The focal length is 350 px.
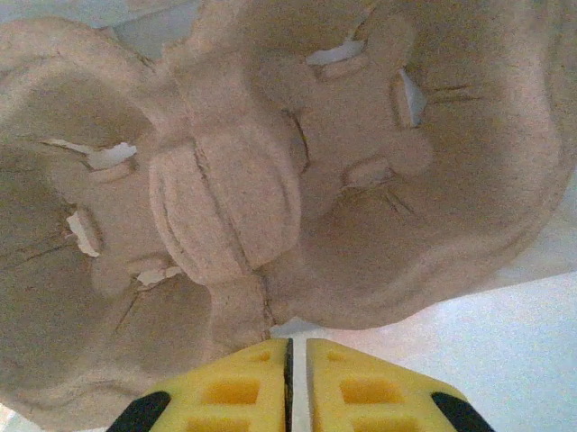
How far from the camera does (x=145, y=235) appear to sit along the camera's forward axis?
0.16 metres

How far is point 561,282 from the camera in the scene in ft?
0.56

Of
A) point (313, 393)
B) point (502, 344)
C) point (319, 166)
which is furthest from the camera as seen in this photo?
point (502, 344)

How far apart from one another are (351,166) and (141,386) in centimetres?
11.2

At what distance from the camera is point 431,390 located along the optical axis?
61mm

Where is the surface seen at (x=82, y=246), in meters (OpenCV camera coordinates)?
(-0.096, 0.012, 0.161)

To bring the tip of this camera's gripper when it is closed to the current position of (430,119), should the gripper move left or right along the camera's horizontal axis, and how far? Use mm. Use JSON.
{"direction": "right", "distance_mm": 52}

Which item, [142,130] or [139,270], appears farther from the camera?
[139,270]

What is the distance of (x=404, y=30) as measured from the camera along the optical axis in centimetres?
12.1

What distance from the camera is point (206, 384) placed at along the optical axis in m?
0.07

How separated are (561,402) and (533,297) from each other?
89 mm

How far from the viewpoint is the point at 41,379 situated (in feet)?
0.41

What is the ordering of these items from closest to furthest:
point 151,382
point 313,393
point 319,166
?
point 313,393, point 151,382, point 319,166

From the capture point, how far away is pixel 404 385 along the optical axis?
63 millimetres

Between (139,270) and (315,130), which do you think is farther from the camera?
(139,270)

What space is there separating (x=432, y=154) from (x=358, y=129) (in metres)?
0.03

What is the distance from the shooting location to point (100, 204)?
0.504ft

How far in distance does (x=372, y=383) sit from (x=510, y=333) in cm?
15.8

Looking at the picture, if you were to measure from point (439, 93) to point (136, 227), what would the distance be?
0.14 meters

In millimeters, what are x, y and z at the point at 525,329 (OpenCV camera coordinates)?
(125, 59, 185)

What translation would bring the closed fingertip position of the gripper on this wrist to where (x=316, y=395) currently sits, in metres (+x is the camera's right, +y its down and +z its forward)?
(0.003, -0.004, -0.032)

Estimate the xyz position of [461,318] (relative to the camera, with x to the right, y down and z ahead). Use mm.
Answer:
(89, 51, 182)

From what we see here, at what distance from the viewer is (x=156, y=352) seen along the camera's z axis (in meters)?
0.13

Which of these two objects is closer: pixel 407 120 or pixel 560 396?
pixel 407 120

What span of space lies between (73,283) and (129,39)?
0.10 meters

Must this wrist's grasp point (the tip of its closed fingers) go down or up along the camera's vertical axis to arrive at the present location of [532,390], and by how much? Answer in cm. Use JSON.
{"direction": "down", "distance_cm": 6.6}

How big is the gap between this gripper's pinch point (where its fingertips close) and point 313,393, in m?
0.03
